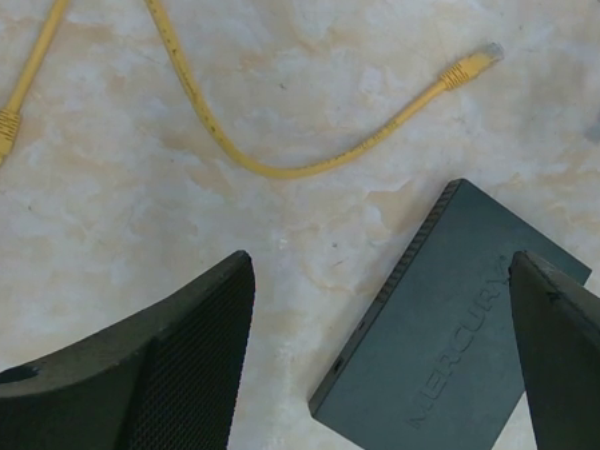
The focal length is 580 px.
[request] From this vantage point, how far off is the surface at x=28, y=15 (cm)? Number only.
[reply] 33.6
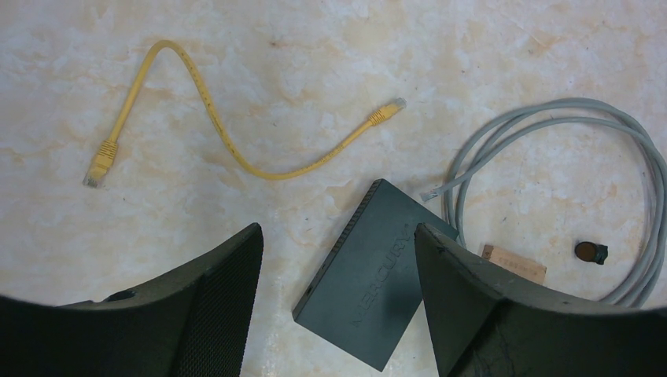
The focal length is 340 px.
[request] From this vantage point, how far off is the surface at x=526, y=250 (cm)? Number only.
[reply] 39.5
